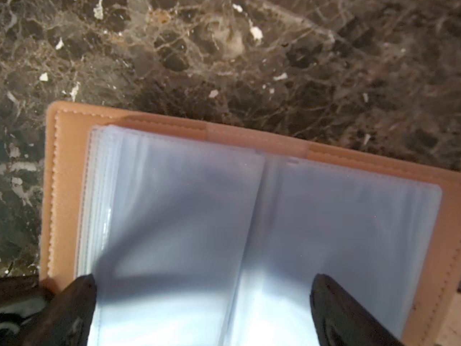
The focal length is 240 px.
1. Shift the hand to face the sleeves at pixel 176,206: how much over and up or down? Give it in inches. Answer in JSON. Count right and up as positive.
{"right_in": -0.3, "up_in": 1.1}
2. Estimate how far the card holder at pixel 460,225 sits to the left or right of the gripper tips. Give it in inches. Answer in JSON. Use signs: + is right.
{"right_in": 3.8}
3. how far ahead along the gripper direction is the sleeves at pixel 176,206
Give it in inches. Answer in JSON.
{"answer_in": 0.5}
